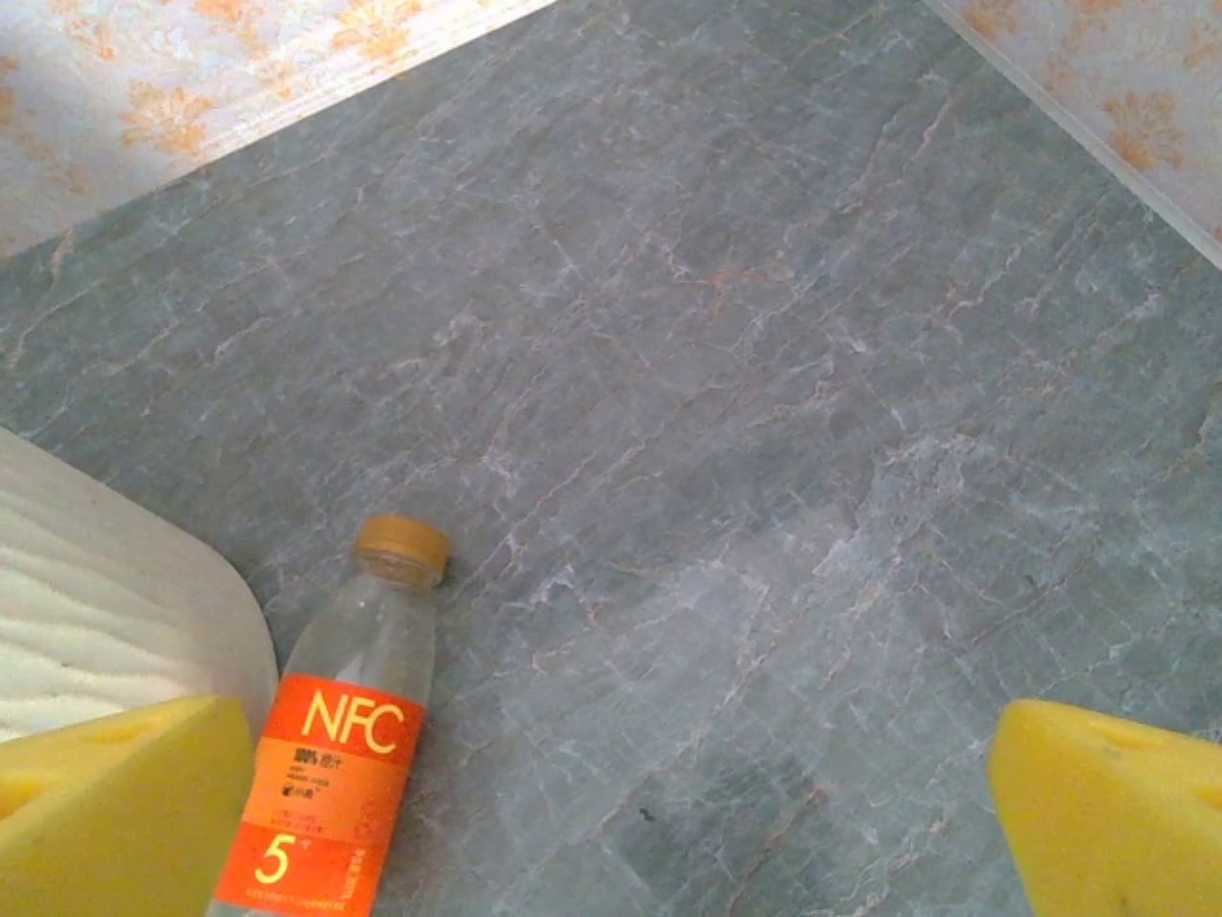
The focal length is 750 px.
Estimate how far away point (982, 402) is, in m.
0.347
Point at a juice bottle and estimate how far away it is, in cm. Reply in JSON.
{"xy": [333, 759], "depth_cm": 26.7}
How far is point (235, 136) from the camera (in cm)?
48.7
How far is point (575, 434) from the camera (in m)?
0.370
